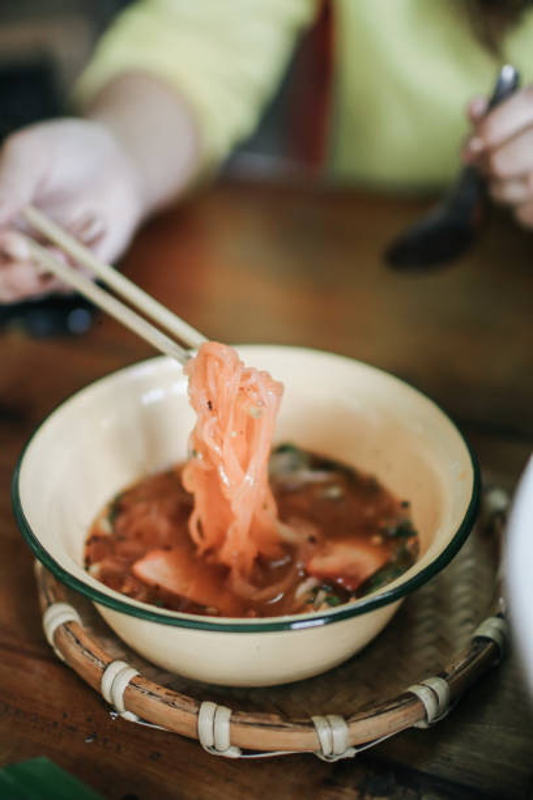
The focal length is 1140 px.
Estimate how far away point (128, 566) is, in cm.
43.0
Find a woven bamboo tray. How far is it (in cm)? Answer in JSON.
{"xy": [325, 701], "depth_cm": 39.4}
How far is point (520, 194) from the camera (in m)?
0.57
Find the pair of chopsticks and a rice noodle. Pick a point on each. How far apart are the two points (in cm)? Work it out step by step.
Pair of chopsticks: pixel (114, 284), depth ≈ 45.4 cm
Rice noodle: pixel (233, 459), depth ≈ 43.4 cm
Difference across the image ≈ 8.4 cm
Depth difference = 45.4 − 43.4 = 2.0 cm
Straight-line distance = √(difference across the image² + depth difference²) = √(8.4² + 2.0²) = 8.6 cm
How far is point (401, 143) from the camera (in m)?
0.82
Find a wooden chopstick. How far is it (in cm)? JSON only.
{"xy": [111, 279], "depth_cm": 45.4}
